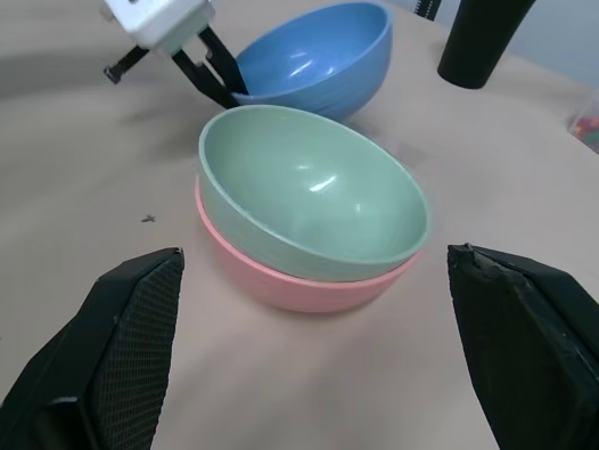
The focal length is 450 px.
The estimated depth of pixel x=271, y=50 from the camera is 393 mm.
A straight line from pixel x=271, y=50 to pixel x=95, y=287 would be 360 mm long.
The camera sees pixel x=232, y=81 at a depth of 328 mm.
The Euclidean distance from pixel x=202, y=147 to pixel x=232, y=81 measures 121 mm.
From the lens, pixel x=108, y=117 is about 371 mm away.
The range from the camera to pixel x=174, y=303 is 95 mm.
The 3D distance between pixel x=108, y=117 and pixel x=282, y=105 comes to 164 mm.
Pixel x=202, y=147 is at a depth of 227 mm.
